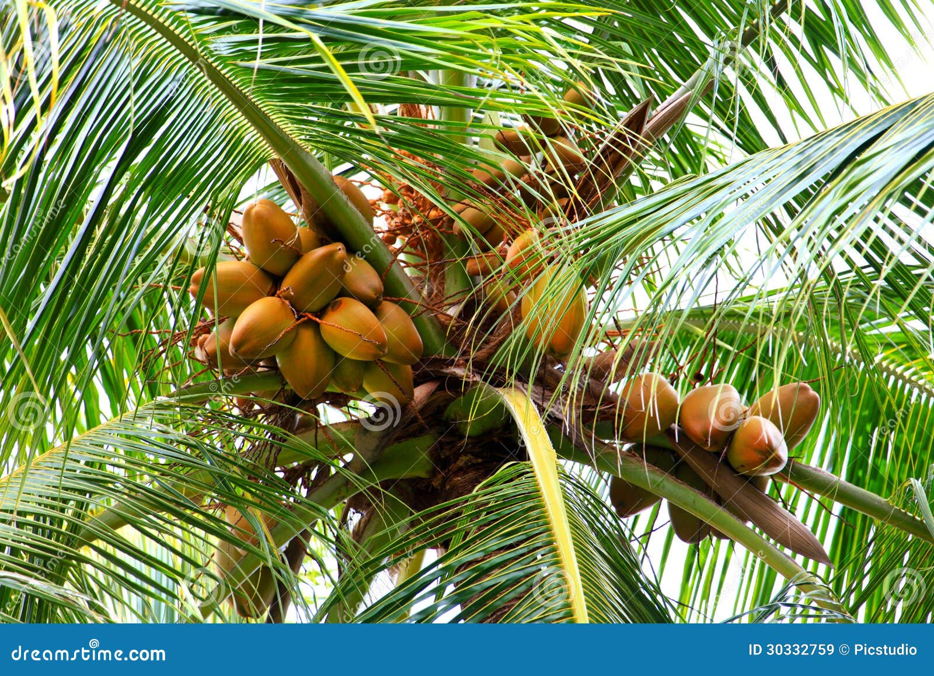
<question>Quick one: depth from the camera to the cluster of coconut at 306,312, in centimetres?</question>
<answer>345 cm</answer>
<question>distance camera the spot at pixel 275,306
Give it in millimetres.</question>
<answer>3397 mm</answer>
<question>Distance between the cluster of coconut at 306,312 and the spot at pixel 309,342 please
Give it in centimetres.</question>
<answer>8 cm</answer>
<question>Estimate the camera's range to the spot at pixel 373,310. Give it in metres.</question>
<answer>3.50 m</answer>
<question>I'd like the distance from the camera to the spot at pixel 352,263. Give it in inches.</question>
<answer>135 in</answer>
